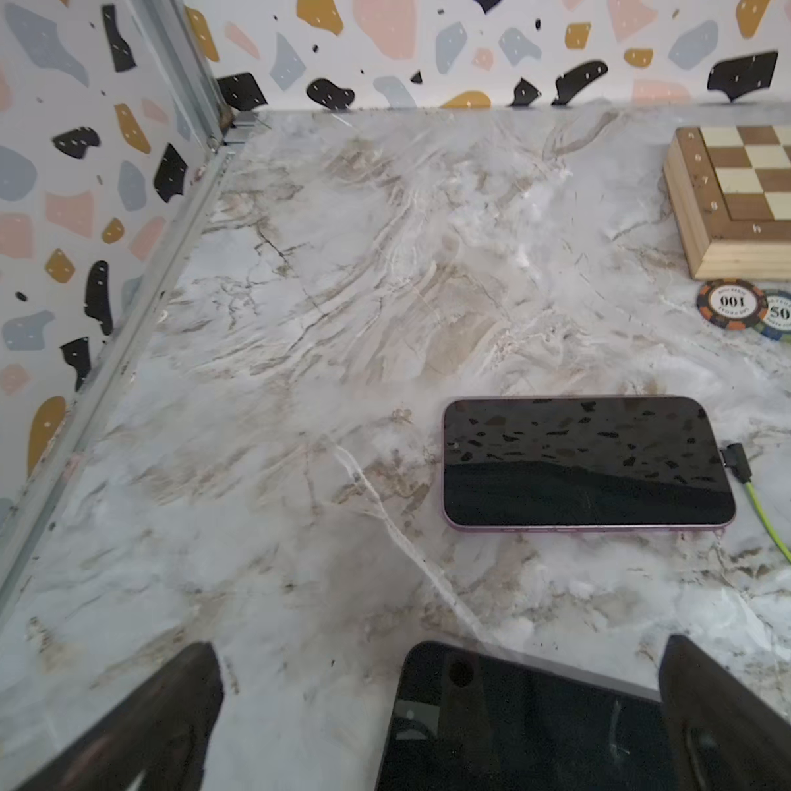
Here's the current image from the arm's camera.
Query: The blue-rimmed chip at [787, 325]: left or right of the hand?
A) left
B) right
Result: B)
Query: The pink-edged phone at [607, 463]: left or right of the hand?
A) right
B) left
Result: A)
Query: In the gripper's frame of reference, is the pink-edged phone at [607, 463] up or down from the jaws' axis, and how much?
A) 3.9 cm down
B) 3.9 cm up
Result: A)
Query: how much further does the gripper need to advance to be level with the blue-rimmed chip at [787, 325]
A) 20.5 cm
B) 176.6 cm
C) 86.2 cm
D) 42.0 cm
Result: A)
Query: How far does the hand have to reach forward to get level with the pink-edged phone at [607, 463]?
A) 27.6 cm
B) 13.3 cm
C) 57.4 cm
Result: B)
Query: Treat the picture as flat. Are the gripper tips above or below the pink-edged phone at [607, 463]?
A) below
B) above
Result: A)
